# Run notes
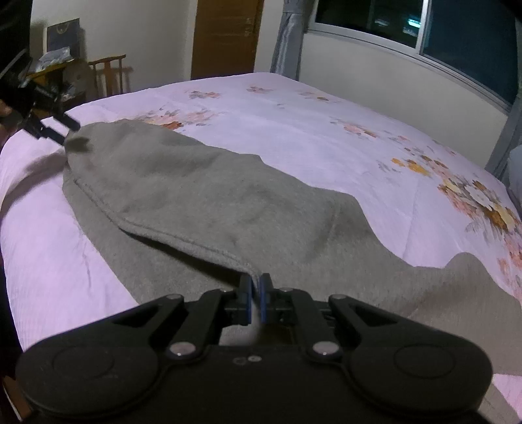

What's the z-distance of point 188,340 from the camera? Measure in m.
0.060
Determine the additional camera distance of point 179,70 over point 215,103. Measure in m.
1.451
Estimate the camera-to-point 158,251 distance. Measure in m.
0.186
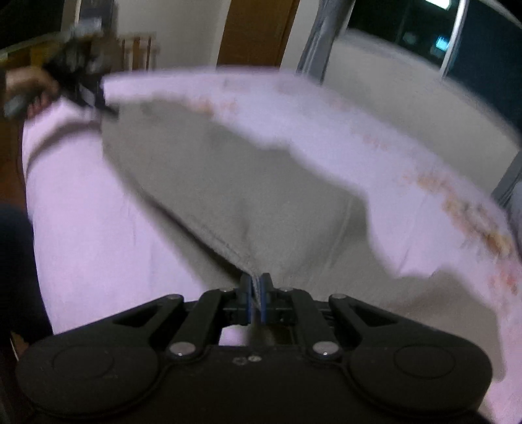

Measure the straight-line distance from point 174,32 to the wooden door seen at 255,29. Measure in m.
0.761
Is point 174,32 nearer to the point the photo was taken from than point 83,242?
no
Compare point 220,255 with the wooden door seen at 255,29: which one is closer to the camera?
point 220,255
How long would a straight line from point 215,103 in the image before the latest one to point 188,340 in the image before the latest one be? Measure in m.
0.704
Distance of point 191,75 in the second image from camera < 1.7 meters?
yes
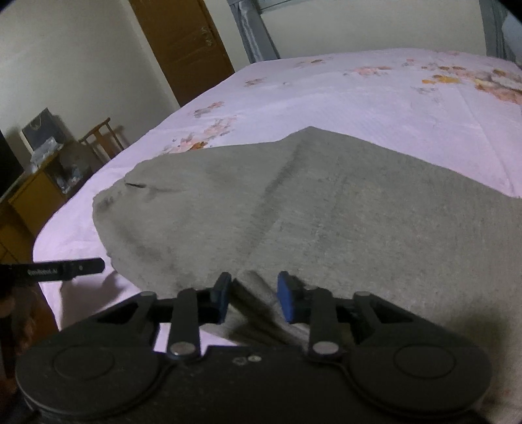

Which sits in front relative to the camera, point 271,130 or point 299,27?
point 271,130
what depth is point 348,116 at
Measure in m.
0.328
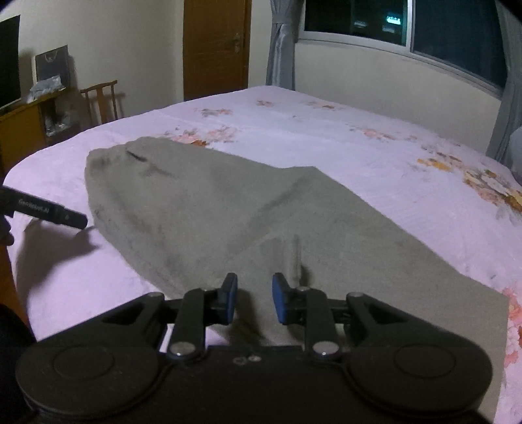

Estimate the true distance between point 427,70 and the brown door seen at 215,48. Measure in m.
1.715
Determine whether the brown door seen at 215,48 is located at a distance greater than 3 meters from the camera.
no
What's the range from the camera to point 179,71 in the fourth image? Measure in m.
2.069
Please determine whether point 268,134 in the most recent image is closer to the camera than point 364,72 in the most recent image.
yes
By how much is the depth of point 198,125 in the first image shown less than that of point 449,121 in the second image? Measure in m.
0.609
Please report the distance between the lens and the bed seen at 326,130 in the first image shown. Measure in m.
0.558
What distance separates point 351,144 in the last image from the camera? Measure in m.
0.495
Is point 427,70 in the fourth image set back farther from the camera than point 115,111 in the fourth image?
no
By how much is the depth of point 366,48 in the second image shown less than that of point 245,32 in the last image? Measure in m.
0.260
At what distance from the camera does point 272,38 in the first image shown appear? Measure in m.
1.485
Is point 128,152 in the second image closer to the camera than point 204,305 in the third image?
no
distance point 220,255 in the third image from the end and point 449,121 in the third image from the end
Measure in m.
1.694
